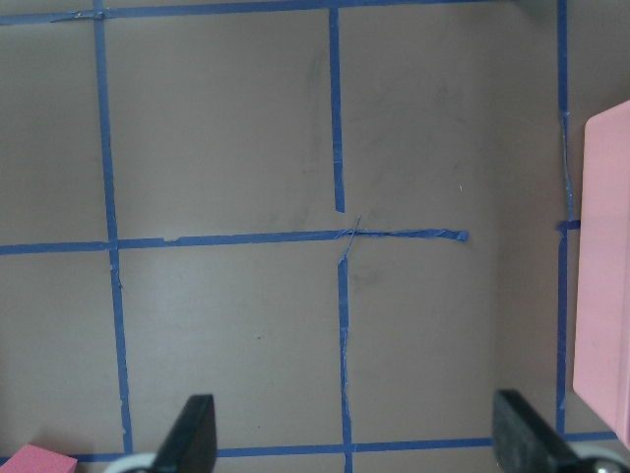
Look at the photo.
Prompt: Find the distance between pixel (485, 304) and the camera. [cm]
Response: 48.9 centimeters

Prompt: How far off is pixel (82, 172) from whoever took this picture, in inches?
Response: 18.8 inches

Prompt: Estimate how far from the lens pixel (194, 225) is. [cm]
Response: 48.2 centimeters

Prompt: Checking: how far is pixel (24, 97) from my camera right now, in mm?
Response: 471 millimeters

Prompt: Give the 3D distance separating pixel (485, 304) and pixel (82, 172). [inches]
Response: 17.6 inches

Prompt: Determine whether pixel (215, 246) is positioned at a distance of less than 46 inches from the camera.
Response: Yes

